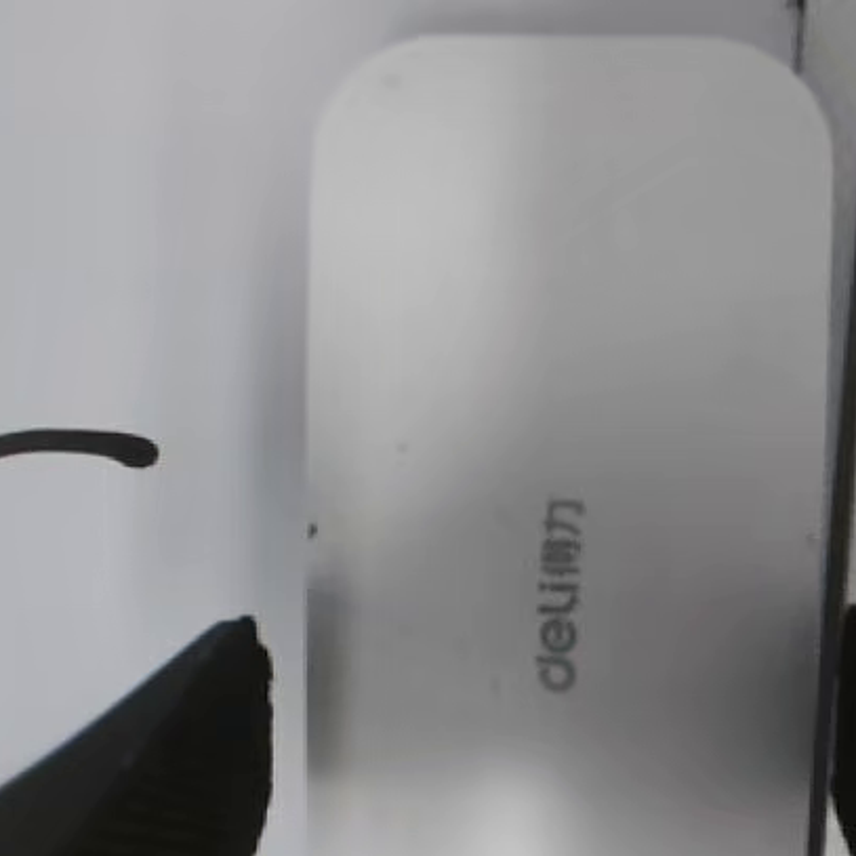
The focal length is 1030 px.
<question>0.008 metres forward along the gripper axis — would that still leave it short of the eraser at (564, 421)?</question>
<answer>yes</answer>
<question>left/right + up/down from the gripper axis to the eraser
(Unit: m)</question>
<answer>right by 0.003 metres, up by 0.026 metres</answer>
